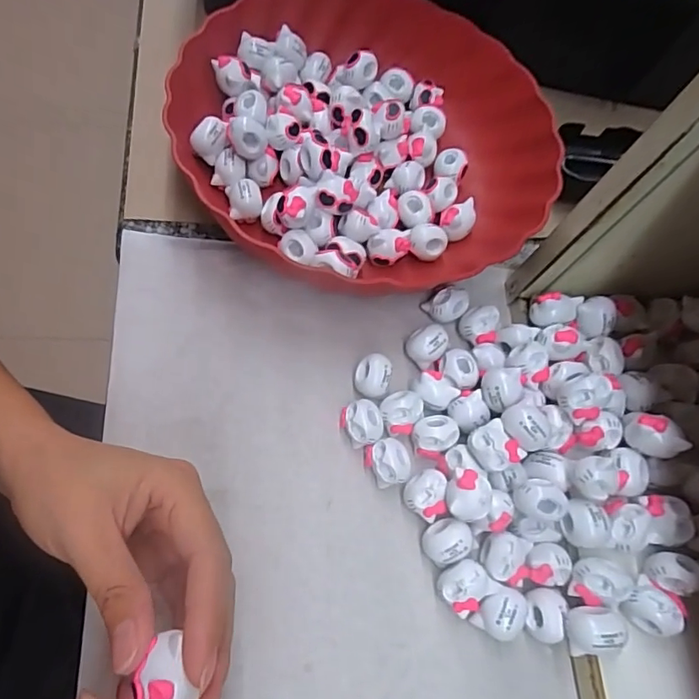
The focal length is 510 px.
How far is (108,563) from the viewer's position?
0.534 feet

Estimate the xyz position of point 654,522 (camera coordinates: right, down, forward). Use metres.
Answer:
(0.152, 0.090, 0.285)

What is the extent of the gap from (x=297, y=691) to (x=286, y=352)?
7.25 inches

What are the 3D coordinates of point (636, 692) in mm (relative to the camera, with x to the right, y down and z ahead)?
(137, 169, 262)

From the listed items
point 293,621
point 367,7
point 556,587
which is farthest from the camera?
point 367,7

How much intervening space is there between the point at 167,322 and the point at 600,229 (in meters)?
0.24

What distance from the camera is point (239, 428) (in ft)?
0.93

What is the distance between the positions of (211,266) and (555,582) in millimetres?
266

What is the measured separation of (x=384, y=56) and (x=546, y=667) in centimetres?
41.2

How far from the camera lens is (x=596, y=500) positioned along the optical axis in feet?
0.90

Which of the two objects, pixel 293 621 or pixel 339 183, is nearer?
pixel 293 621

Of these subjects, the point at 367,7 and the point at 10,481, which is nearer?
the point at 10,481

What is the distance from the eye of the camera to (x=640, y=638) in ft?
0.89

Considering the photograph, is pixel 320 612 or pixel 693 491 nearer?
pixel 320 612

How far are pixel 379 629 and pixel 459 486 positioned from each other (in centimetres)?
8.4

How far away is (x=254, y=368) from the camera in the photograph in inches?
12.03

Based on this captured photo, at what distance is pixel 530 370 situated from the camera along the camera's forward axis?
1.012 ft

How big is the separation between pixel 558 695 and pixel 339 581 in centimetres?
12.1

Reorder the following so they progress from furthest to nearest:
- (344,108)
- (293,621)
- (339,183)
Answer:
(344,108), (339,183), (293,621)

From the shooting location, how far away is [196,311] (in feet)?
1.02

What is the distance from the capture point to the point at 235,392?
0.967 ft

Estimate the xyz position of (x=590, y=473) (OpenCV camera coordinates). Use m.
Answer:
(0.115, 0.063, 0.271)

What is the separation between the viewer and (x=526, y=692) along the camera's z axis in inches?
10.21
